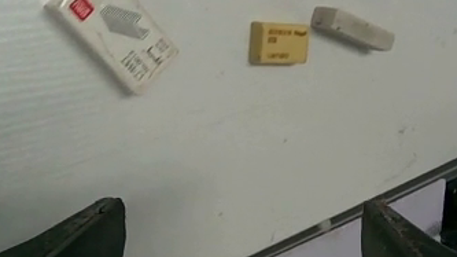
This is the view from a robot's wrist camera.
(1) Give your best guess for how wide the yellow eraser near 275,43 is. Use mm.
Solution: I'd put it at 22 mm.
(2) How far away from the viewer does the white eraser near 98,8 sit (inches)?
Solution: It's about 9.2 in away.
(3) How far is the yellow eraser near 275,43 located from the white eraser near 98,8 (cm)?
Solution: I'd say 10.1 cm.
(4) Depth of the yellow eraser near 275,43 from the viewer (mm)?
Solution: Its depth is about 296 mm.
